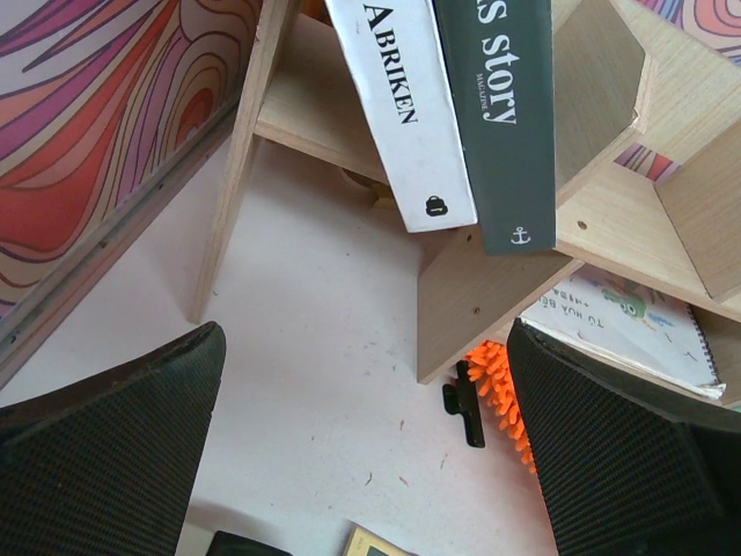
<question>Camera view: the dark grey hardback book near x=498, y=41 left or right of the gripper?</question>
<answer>Right</answer>
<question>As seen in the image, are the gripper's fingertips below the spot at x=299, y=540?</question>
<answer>No</answer>
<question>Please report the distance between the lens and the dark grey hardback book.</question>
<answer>16.8 centimeters</answer>
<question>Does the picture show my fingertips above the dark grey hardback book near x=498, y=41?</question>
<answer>No</answer>
